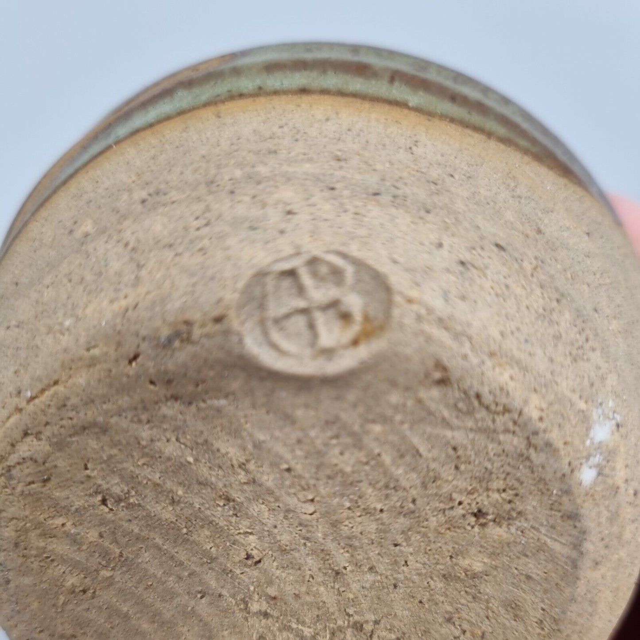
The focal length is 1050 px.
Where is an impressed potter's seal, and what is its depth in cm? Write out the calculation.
Pixel: (314, 313)
Endpoints: (240, 323), (389, 303)
Apparent span = √((389 − 240)² + (323 − 303)²) = 150 px
True span ≈ 1.5 cm
Depth = focal length × true span / apparent span = 1050 × 1.5 / 150 = 10.5 cm
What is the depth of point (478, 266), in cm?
10.8
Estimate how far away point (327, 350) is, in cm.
10.4
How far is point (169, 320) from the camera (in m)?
0.106
